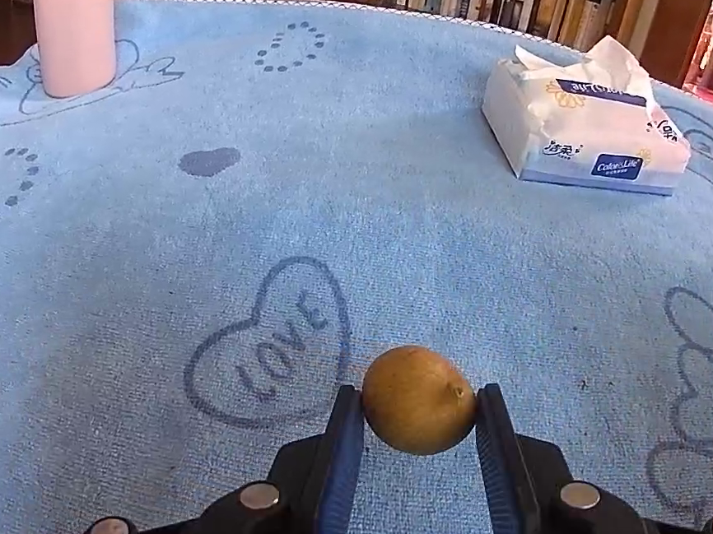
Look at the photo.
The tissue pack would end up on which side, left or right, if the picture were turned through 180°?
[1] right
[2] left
2
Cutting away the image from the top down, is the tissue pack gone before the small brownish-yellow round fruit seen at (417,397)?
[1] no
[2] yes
2
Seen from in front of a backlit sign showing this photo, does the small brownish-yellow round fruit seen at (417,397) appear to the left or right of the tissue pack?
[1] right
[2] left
2
